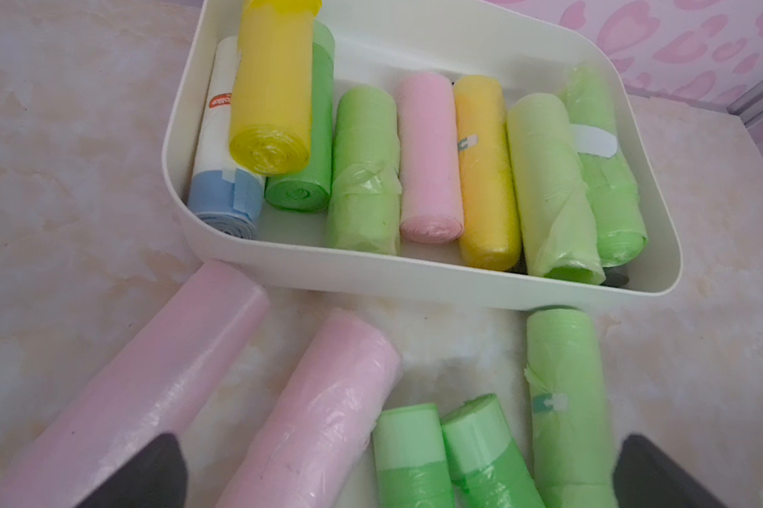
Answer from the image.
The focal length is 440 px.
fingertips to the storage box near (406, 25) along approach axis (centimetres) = 37
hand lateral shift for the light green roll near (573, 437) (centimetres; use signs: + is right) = 11
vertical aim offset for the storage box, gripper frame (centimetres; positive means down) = -4
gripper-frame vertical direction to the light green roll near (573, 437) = down
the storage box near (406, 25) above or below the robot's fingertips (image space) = above
